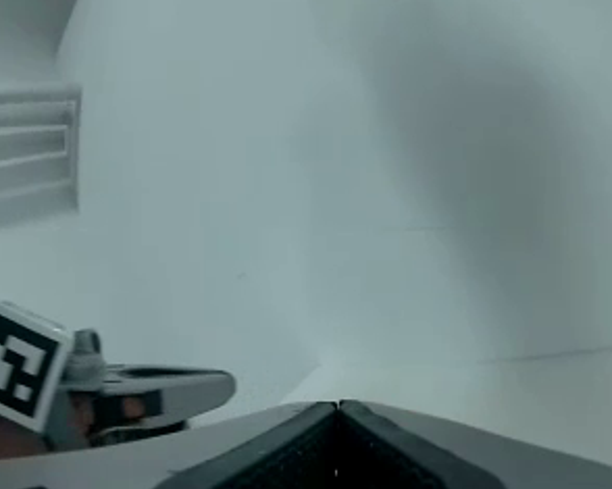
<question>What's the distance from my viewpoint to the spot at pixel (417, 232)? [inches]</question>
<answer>18.9 in</answer>
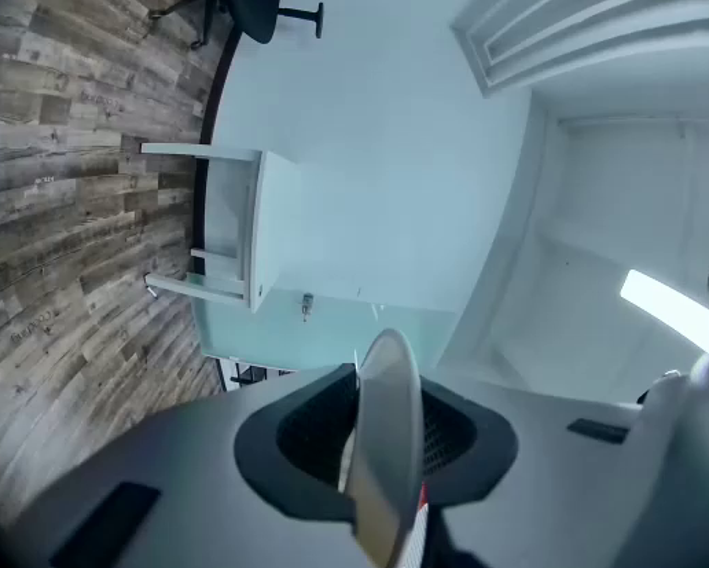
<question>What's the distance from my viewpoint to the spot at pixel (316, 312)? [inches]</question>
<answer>67.5 in</answer>
